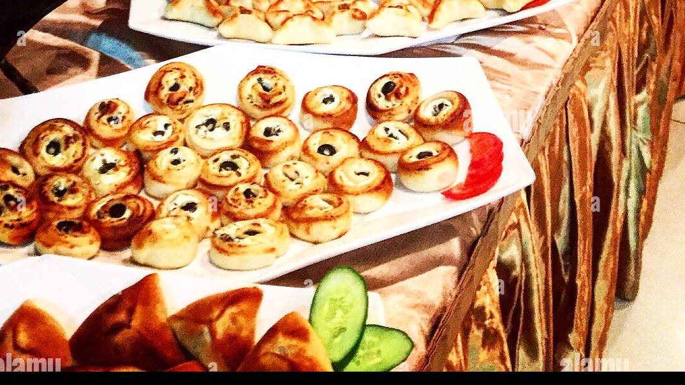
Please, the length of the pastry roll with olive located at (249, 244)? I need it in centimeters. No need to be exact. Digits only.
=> 6
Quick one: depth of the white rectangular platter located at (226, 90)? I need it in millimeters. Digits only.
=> 1232
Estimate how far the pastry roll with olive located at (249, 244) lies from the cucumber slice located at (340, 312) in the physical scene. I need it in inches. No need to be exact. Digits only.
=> 4
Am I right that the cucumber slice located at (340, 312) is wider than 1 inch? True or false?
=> True.
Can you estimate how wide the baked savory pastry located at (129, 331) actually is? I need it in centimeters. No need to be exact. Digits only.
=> 7
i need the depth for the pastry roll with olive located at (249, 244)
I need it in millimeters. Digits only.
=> 1024
